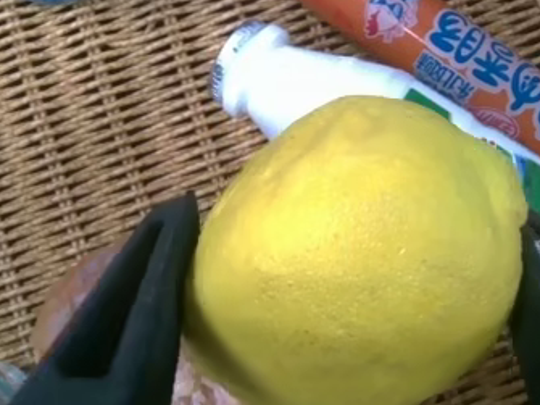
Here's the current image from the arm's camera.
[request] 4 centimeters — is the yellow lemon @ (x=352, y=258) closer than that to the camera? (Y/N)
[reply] N
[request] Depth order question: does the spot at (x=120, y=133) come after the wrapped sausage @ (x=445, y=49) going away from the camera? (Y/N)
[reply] Y
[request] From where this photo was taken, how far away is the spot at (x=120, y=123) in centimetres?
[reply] 21.7 centimeters
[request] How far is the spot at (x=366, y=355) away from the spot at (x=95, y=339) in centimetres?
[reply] 4.6 centimeters
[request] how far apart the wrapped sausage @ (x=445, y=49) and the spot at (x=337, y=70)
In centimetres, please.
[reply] 4.4 centimeters
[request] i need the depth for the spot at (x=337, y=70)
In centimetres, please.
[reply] 16.8 centimeters
